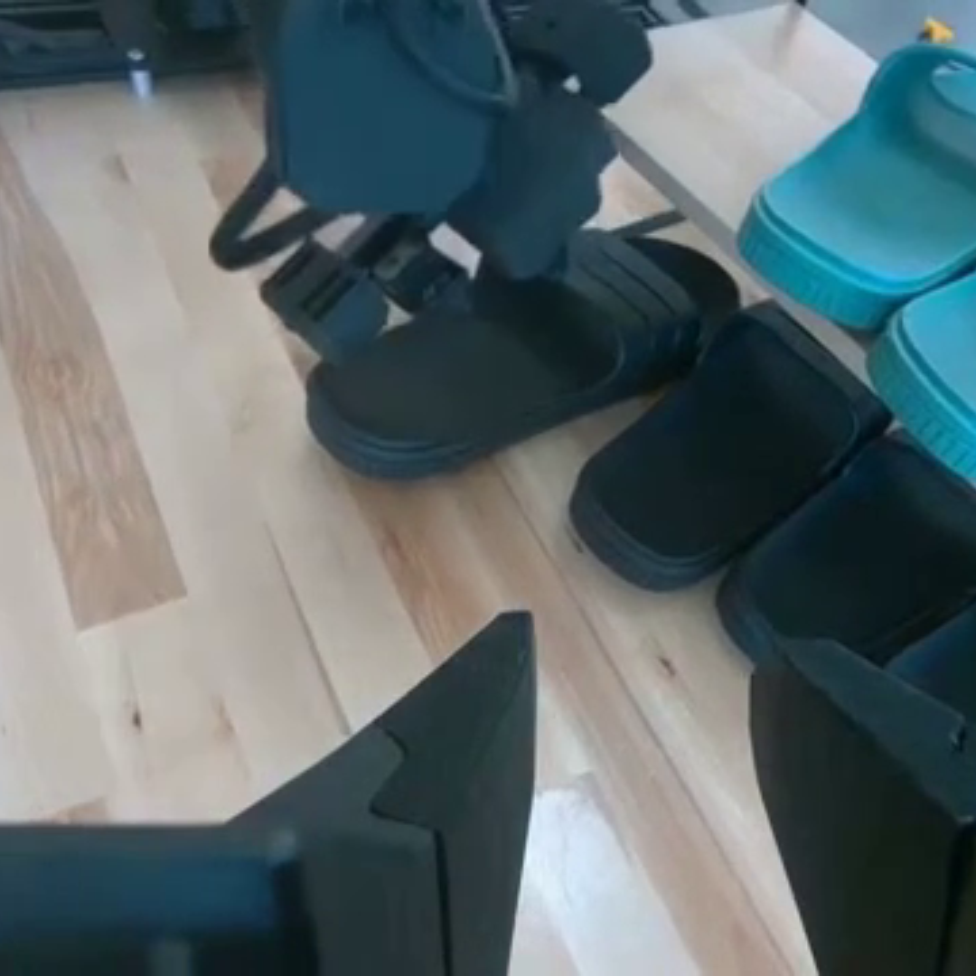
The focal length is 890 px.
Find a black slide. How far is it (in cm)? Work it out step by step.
Position in the image: (746, 437)
Opposite edges: (661, 402), (778, 519)
Apparent size = sqrt((778 - 661)^2 + (519 - 402)^2) = 165 px
True size ≈ 8.7 cm
Depth = focal length * true size / apparent size = 890 * 8.7 / 165 = 46.9 cm
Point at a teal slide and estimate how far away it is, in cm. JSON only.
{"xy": [939, 174], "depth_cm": 39.1}
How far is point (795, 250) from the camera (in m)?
0.323
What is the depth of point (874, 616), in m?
0.419
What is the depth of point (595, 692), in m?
0.404
